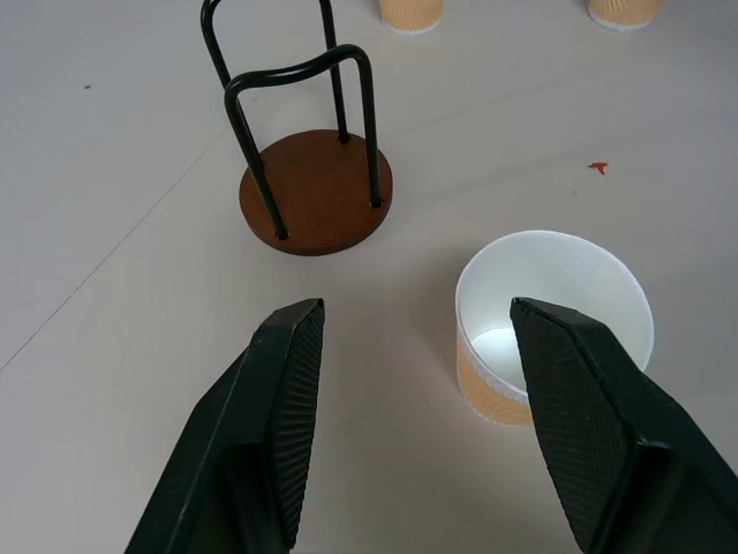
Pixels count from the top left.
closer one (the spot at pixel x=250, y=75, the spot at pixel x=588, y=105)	the spot at pixel x=250, y=75
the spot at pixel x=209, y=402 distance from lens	6.7 centimetres
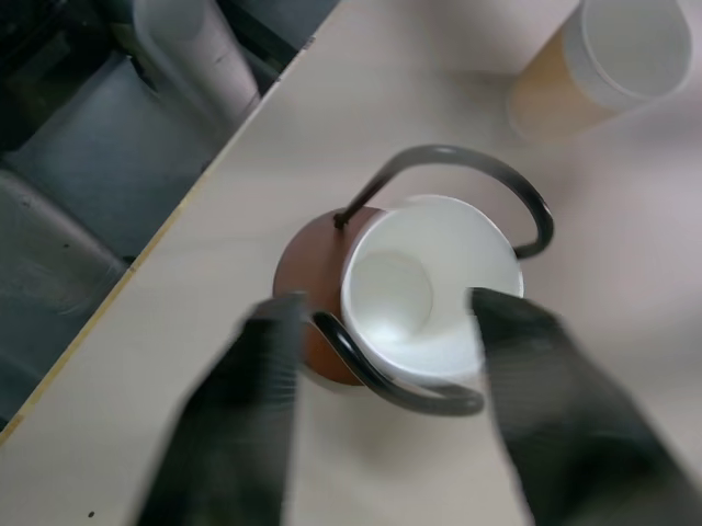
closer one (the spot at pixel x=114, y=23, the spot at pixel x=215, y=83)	the spot at pixel x=114, y=23
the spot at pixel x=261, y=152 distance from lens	26.2 centimetres
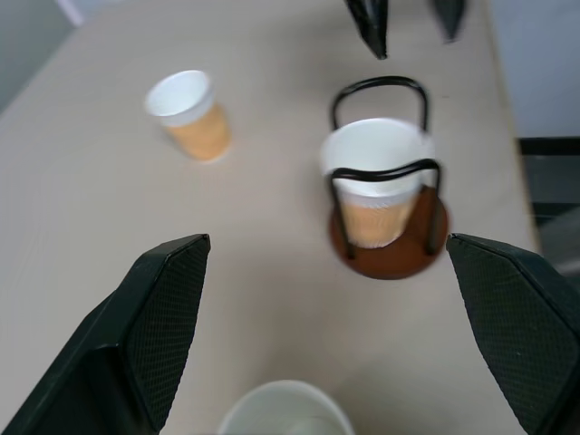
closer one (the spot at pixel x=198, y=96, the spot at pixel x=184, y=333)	the spot at pixel x=184, y=333
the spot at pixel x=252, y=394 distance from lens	18.7 centimetres
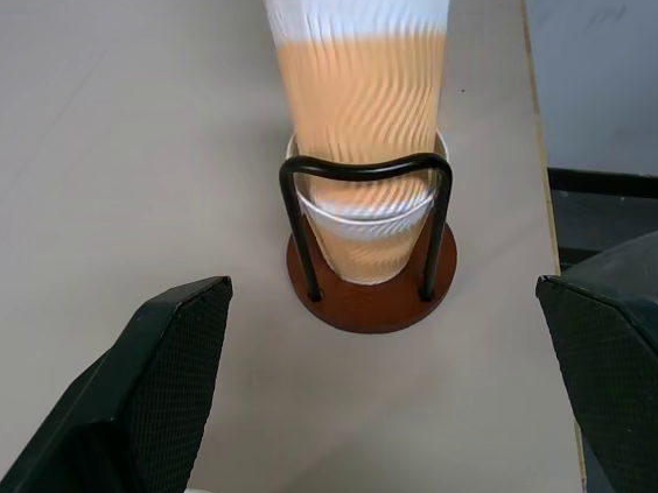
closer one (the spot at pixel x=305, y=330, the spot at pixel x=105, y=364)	the spot at pixel x=105, y=364
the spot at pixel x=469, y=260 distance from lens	28.7 centimetres
